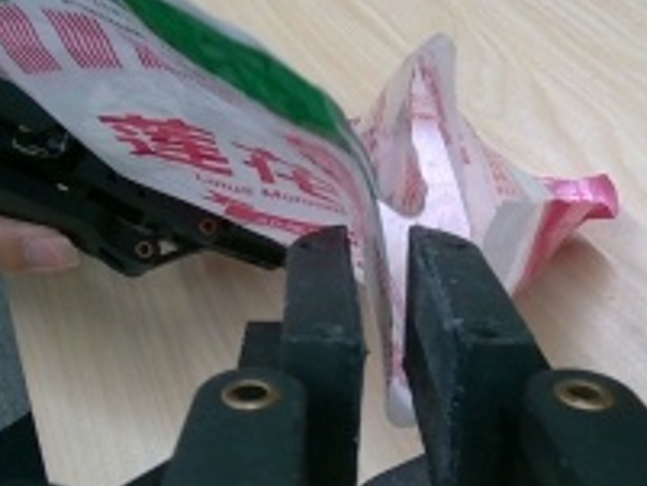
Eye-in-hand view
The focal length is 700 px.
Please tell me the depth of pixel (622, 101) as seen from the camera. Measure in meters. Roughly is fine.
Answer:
It's 0.30 meters away.
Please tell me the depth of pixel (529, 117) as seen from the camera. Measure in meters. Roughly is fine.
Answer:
It's 0.30 meters away.
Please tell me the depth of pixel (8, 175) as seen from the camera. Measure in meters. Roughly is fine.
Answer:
It's 0.20 meters away.
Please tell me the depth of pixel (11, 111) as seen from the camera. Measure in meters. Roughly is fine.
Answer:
It's 0.20 meters away.
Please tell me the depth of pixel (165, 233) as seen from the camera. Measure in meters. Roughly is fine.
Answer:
It's 0.22 meters away.
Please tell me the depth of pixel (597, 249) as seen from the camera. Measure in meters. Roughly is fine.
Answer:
It's 0.26 meters away.
